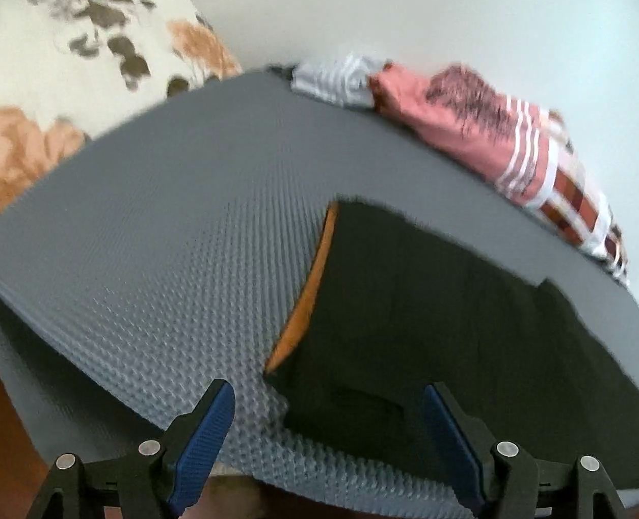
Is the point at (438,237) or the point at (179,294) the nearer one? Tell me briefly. The point at (179,294) is closest.
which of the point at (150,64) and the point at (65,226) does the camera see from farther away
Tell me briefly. That would be the point at (150,64).
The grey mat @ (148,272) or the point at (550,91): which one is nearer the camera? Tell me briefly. The grey mat @ (148,272) is closest.
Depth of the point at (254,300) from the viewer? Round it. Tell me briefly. It's about 19 cm away.
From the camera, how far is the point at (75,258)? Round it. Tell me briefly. Its depth is about 16 cm.
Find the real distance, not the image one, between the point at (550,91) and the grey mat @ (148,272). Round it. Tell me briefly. Around 77 cm, point to point.
